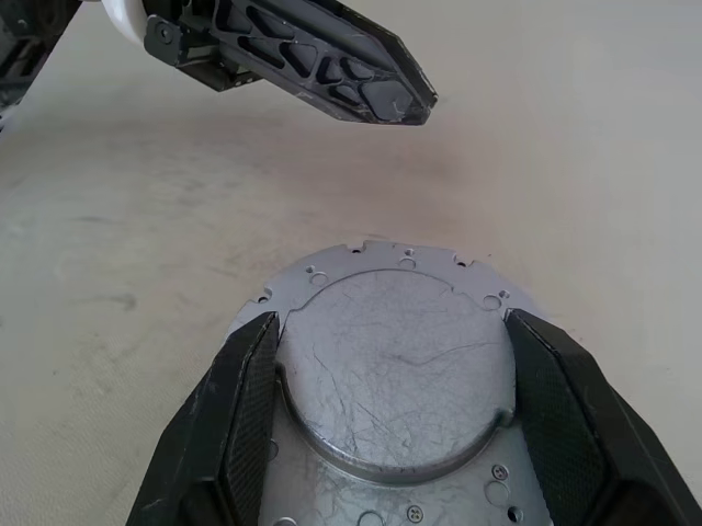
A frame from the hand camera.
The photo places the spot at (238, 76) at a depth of 15.2 centimeters.
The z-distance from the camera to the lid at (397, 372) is 9.4 centimeters.
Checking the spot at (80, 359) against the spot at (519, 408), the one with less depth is the spot at (519, 408).
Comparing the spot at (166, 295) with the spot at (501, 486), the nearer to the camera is the spot at (501, 486).
